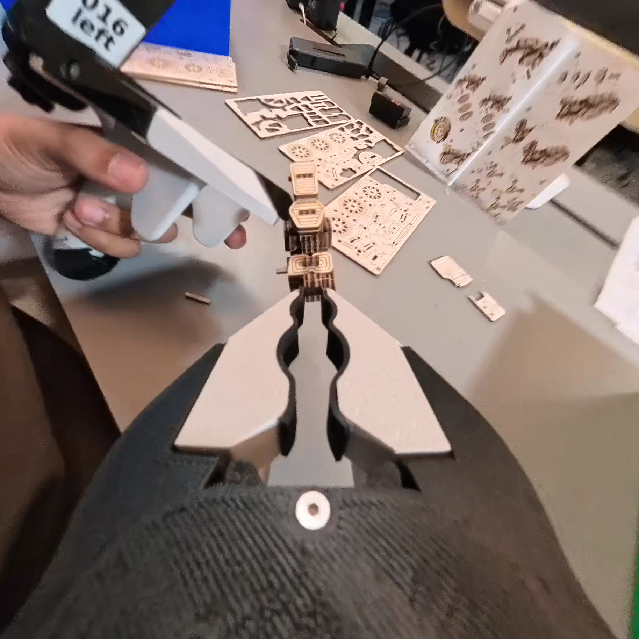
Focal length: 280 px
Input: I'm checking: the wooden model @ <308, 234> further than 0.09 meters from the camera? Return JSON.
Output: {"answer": true}
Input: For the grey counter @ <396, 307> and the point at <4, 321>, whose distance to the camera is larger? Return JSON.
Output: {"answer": "grey counter @ <396, 307>"}
